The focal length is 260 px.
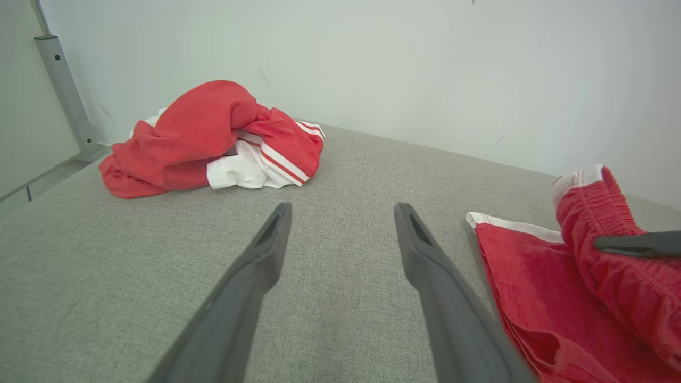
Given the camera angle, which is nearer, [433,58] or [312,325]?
[312,325]

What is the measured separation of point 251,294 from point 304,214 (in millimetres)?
171

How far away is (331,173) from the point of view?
301 millimetres

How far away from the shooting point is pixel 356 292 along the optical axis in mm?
190

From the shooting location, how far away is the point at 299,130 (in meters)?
0.287

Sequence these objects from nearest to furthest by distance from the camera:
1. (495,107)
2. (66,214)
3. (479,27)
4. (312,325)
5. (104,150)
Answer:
1. (312,325)
2. (66,214)
3. (479,27)
4. (495,107)
5. (104,150)

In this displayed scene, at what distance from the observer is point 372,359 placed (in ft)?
0.525

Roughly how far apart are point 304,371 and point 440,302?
5.04 inches

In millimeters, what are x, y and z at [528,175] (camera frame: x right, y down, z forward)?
(311, -14, 420)

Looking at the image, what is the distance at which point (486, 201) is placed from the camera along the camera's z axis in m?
0.308

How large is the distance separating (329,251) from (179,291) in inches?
4.29

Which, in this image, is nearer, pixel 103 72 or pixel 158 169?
pixel 158 169

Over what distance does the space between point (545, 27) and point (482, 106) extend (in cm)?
17.2

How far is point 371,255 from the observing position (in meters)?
0.216

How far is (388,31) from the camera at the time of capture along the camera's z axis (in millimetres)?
497

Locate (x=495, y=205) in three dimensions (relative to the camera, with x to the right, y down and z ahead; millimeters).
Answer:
(184, 26, 303)

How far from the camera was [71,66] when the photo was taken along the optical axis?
1.954 ft

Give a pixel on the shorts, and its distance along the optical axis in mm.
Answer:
(532, 297), 198 mm
